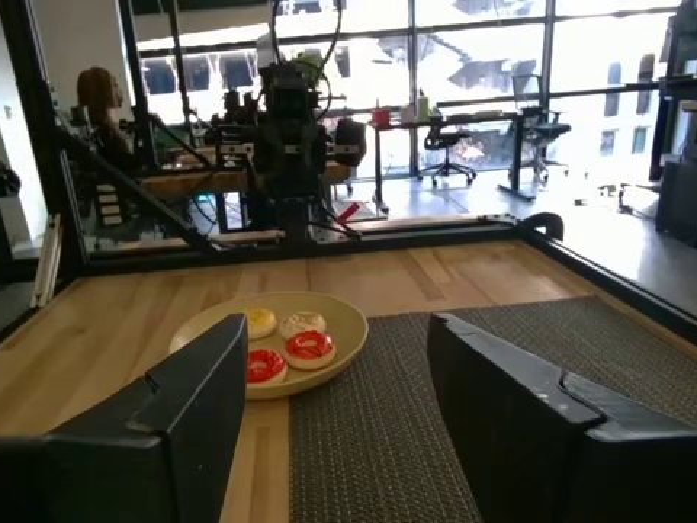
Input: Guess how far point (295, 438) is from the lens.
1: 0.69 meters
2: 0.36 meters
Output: 2
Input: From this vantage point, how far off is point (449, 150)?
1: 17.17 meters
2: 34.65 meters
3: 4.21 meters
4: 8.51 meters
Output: 3
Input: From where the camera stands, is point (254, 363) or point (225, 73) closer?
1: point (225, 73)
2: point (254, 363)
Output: 2
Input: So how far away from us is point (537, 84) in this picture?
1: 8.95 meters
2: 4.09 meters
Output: 2
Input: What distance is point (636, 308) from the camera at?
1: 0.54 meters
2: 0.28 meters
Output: 1
